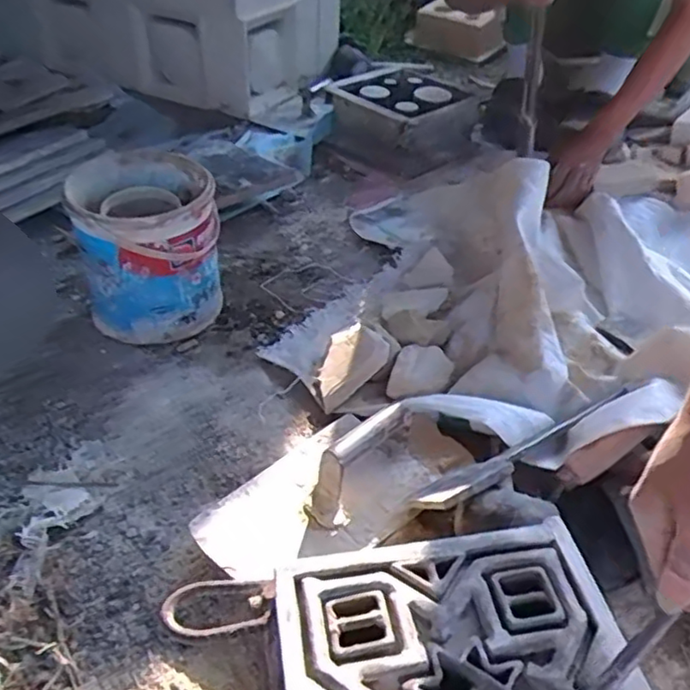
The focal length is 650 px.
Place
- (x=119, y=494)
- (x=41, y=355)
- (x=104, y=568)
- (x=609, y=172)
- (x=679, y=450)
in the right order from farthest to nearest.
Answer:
(x=609, y=172)
(x=41, y=355)
(x=119, y=494)
(x=104, y=568)
(x=679, y=450)

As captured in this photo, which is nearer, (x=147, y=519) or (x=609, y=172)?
(x=147, y=519)

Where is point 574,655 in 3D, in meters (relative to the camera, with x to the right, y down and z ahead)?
(0.151, 0.204, 0.426)

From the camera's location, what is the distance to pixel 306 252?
104.8cm

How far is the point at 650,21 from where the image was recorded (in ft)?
3.877

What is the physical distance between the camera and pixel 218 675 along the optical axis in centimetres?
53.0

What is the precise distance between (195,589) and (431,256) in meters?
0.607

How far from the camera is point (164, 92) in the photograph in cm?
139.4

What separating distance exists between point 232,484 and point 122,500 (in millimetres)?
110

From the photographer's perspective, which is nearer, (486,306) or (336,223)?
(486,306)

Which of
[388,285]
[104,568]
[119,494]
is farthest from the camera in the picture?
[388,285]

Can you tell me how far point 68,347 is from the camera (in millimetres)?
831

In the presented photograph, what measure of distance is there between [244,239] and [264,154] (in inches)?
9.59

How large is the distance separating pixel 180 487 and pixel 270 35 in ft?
3.284

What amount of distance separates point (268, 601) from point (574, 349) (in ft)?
1.845

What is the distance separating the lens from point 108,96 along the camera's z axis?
1.256 meters

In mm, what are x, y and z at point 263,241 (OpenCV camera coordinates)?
(-133, -168, 1055)

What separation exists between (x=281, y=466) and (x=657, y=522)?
1.325 feet

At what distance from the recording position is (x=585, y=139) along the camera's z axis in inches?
45.69

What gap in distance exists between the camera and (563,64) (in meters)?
1.341

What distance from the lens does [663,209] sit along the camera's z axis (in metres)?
1.142

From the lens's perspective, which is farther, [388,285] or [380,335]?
[388,285]

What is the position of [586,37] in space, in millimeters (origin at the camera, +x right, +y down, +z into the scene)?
(489, -623, 1313)
